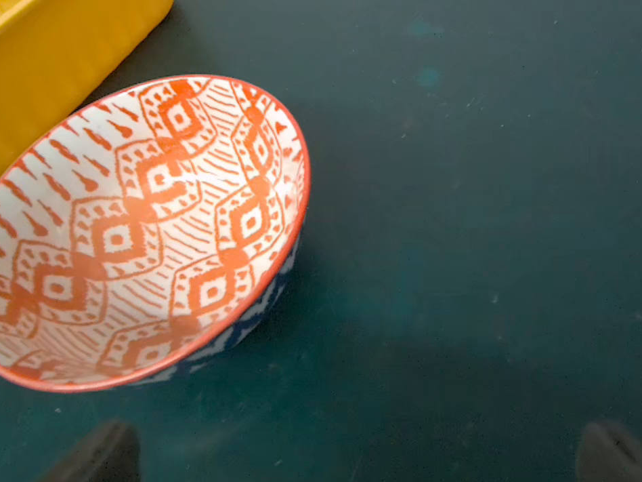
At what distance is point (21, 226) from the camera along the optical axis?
6.84 inches

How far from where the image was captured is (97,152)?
0.195 meters

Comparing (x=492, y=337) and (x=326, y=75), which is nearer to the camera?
(x=492, y=337)

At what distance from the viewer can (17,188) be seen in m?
0.175

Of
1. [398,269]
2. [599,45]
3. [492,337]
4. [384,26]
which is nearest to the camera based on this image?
[492,337]

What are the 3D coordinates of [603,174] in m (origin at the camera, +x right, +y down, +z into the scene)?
(0.132, -0.029, 0.203)

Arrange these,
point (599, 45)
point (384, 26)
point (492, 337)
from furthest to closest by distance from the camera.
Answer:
point (384, 26)
point (599, 45)
point (492, 337)

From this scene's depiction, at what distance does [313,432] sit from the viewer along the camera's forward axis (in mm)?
166

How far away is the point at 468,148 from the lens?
0.733 ft

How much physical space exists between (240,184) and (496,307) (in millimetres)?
118

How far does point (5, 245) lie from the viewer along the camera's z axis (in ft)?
0.548

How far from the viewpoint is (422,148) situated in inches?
8.97

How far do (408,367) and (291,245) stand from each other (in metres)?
0.066

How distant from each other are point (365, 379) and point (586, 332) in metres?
0.084

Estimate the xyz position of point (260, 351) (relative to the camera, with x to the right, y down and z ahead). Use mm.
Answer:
(-23, 39, 184)

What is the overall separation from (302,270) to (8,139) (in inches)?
6.97

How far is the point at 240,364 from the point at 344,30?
21.3 centimetres

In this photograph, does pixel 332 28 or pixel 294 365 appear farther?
pixel 332 28

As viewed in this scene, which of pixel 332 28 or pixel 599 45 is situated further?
pixel 332 28

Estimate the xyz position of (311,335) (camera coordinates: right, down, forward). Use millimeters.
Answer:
(-3, 34, 185)

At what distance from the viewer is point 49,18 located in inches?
9.58

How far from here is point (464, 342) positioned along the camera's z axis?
0.571 ft

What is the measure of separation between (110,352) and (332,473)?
8.5cm
